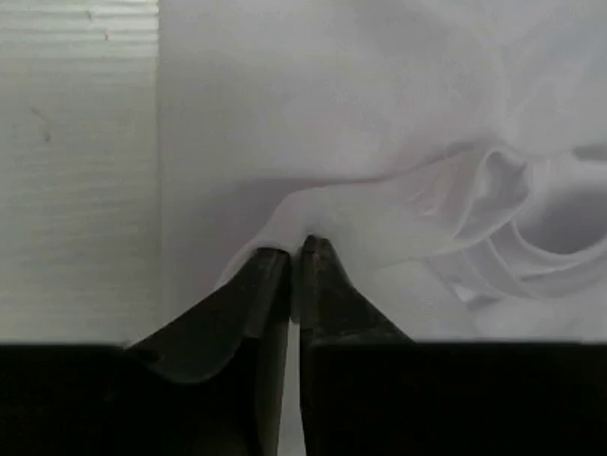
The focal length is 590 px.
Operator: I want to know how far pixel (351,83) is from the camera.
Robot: ~7.7 inches
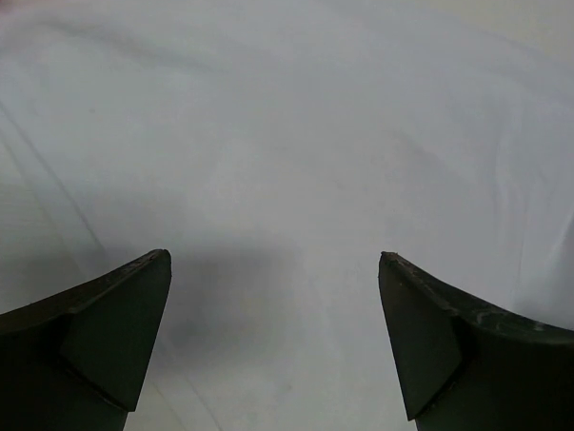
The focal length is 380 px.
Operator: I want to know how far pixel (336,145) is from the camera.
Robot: ~10.2 inches
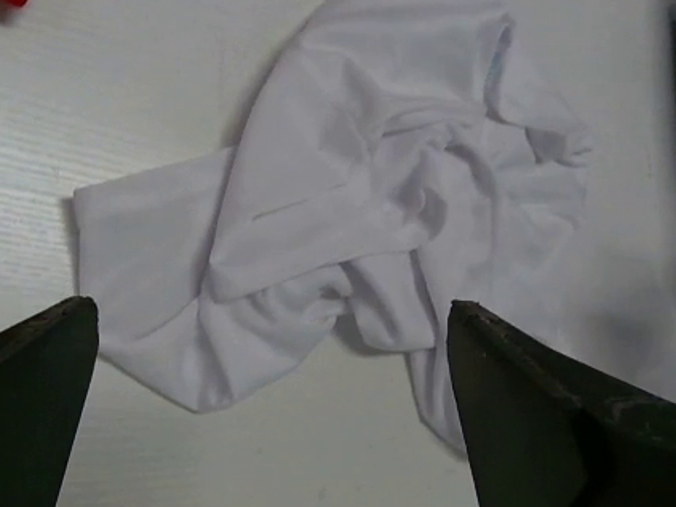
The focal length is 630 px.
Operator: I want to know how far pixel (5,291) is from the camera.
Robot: ~9.9 inches
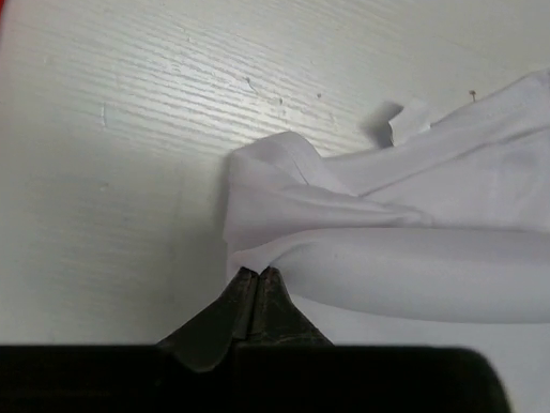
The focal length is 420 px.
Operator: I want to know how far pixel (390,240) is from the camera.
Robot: ~7.7 inches
